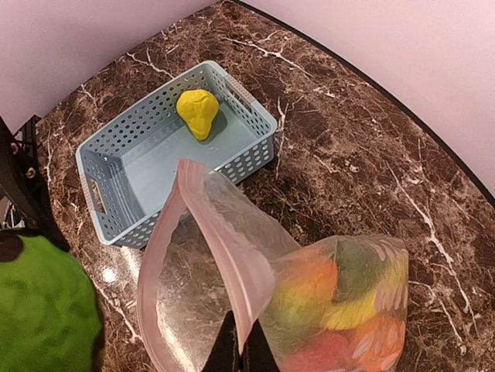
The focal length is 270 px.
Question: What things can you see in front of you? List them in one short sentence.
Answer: I can see a light blue basket with a yellow object in it, a clear bag of colourful items, a green object and a brown marble-patterned surface.

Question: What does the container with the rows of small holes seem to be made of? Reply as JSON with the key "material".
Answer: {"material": "plastic"}

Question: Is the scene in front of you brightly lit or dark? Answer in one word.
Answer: Bright

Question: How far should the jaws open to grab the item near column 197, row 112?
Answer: About 0.068 m.

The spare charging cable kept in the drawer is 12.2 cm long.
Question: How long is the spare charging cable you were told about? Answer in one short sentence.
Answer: The spare charging cable is 12.2 cm long.

